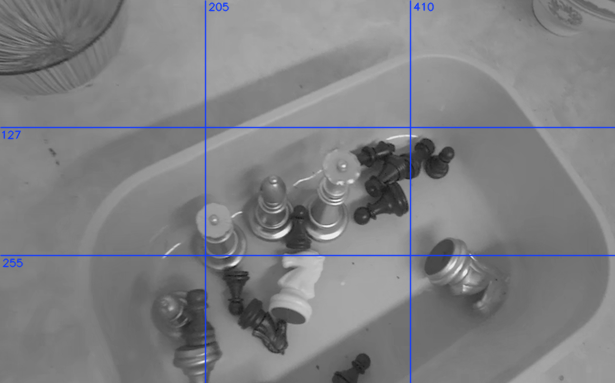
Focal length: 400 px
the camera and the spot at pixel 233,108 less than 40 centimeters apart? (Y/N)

Y

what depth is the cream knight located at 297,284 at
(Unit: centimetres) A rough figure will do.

22 centimeters

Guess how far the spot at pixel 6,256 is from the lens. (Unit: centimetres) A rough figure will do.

22 centimeters

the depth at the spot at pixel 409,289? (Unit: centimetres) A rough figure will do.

24 centimeters

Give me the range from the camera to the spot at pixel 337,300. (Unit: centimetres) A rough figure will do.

23 centimeters

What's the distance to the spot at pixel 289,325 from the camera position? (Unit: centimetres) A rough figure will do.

22 centimeters

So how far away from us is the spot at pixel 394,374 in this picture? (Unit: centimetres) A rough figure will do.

22 centimeters

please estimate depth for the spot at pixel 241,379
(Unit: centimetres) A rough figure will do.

21 centimeters

